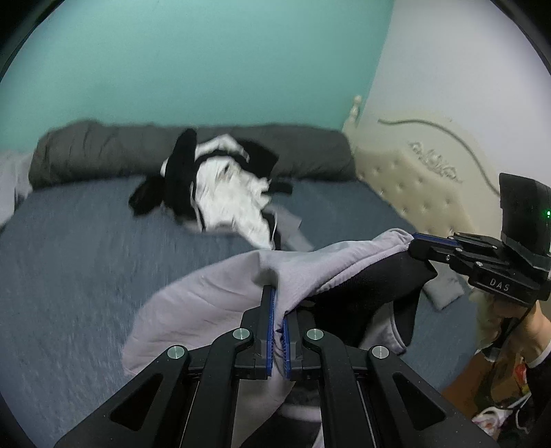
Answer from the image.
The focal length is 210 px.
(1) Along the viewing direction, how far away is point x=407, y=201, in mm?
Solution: I'd estimate 1017 mm.
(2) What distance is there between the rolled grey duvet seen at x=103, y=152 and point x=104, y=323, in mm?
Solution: It's about 720 mm.
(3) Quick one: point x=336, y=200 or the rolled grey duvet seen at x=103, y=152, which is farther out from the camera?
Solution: Point x=336, y=200 is the farther one.
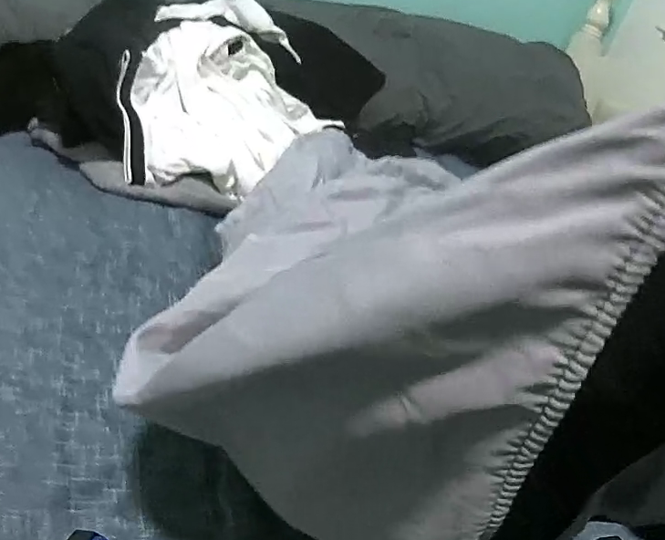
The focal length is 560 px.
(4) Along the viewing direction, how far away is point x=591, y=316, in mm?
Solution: I'd estimate 121 mm.
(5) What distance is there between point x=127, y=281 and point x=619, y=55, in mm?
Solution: It's about 1355 mm.
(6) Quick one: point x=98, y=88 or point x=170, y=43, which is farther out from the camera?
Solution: Point x=170, y=43 is the farther one.
